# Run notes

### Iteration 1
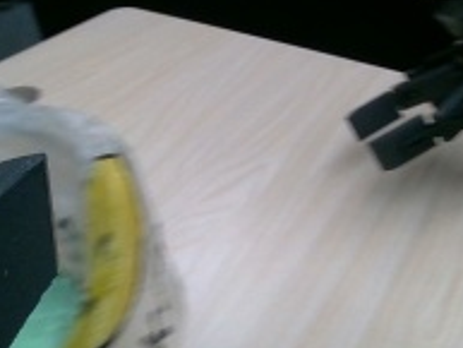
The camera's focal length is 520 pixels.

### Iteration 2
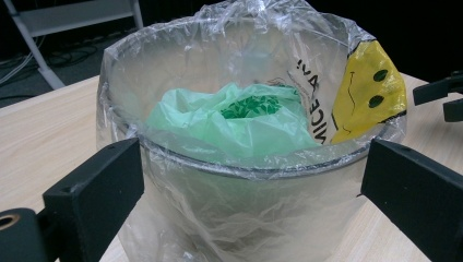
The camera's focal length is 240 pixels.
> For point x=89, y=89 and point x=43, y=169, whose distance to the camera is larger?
point x=89, y=89
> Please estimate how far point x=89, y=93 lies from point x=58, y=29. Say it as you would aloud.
one hundred sixty-six centimetres
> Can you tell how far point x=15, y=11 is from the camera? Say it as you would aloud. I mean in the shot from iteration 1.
two hundred fifty-four centimetres
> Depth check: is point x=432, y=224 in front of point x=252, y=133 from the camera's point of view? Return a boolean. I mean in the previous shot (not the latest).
true
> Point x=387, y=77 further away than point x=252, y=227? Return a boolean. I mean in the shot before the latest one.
true
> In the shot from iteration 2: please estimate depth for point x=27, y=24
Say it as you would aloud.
one hundred forty-eight centimetres
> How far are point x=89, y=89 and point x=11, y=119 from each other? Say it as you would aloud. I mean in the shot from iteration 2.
eleven centimetres
